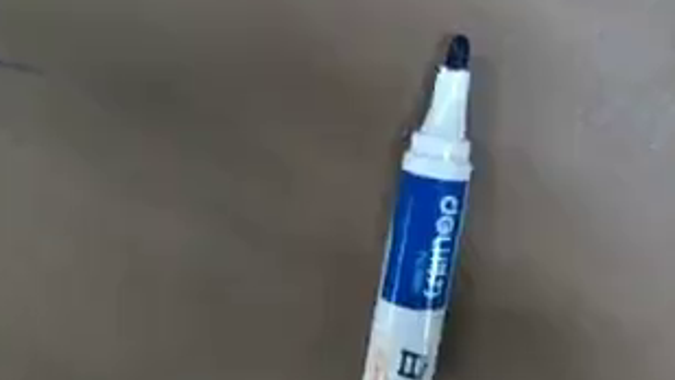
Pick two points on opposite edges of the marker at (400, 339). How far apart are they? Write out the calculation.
Actual size ≈ 1.6 cm
Edge pixels: (369, 334), (440, 347)
Apparent size = √((440 − 369)² + (347 − 334)²) = 72 px
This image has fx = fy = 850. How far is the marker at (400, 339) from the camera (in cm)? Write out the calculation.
Distance = focal length × actual size / apparent size = 850 × 1.6 / 72 = 18.9 cm
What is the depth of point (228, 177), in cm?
19.1
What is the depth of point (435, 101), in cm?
17.8
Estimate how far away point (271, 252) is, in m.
0.19
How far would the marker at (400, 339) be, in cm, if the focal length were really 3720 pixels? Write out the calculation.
Distance = focal length × actual size / apparent size = 3720 × 1.6 / 72 = 82.7 cm
